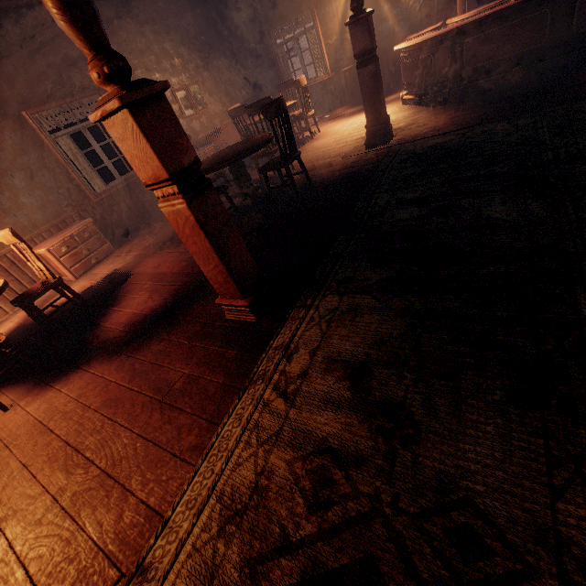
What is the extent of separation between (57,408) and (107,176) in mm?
6979

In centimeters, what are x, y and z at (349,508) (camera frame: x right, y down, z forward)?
(23, 89, 120)

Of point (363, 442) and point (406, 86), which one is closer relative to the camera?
point (363, 442)

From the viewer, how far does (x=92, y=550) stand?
1475mm

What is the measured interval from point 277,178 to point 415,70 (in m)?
3.34

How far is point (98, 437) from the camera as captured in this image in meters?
2.05

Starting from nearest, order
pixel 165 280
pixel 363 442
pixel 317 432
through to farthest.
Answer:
pixel 363 442 < pixel 317 432 < pixel 165 280

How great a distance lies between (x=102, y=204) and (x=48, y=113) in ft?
5.42

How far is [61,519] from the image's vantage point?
1.67 metres

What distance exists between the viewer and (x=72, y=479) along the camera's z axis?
1.86 metres

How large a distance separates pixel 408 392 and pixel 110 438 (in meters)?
1.97

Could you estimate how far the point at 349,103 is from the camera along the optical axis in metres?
8.67

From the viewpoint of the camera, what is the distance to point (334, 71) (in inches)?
328

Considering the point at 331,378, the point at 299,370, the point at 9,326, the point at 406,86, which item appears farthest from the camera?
the point at 406,86

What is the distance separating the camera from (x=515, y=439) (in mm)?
1173

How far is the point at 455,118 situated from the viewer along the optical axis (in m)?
4.39

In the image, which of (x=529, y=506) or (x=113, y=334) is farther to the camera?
(x=113, y=334)

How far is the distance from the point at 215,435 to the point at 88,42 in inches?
85.6

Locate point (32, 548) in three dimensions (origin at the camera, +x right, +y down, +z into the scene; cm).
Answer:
(-142, 140, 160)

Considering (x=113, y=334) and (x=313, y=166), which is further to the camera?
(x=313, y=166)

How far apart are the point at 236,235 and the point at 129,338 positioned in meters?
1.67

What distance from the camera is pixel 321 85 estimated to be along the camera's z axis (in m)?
8.67

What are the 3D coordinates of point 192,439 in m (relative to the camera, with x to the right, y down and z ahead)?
(-0.60, 0.88, 1.76)
